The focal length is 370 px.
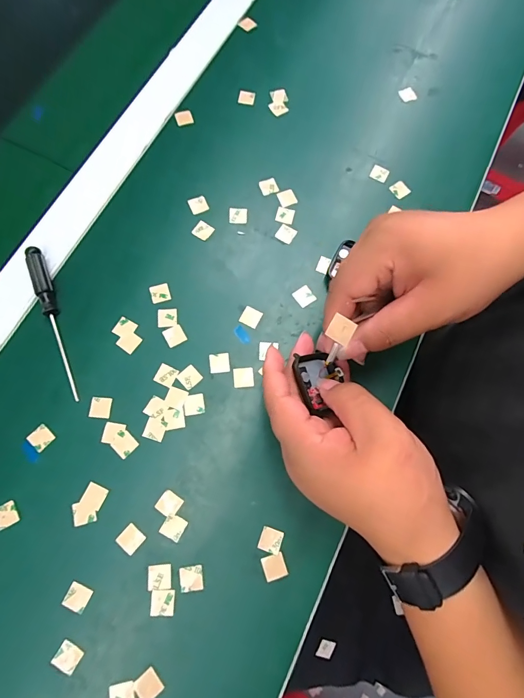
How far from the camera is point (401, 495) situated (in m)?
0.20

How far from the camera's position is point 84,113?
1.346 ft

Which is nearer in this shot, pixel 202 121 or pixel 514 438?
pixel 514 438

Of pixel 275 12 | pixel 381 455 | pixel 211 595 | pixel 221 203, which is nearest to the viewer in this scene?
pixel 381 455

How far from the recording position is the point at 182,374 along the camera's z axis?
0.30m

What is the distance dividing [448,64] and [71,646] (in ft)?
2.01

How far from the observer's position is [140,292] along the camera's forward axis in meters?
0.31

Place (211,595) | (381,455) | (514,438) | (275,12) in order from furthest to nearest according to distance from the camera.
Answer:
(275,12)
(211,595)
(514,438)
(381,455)

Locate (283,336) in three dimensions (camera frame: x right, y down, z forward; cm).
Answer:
(1.8, -1.0, 30.9)

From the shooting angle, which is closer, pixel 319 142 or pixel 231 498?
pixel 231 498

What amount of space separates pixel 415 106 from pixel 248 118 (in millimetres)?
170

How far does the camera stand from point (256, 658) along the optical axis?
0.25 meters

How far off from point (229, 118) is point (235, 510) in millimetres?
361

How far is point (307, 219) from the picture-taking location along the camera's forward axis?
0.34m

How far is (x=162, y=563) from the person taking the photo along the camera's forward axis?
25.9cm

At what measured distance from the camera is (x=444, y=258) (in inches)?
8.48

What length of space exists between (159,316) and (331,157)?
224 millimetres

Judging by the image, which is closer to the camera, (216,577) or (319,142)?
(216,577)

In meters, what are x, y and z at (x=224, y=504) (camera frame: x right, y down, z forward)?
(-0.027, 0.113, 0.272)

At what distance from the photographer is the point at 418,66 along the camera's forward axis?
394 mm

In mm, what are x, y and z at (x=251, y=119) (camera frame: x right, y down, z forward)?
(-10, -228, 373)

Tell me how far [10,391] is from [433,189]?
40.4 cm

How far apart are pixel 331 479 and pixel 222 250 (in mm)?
211
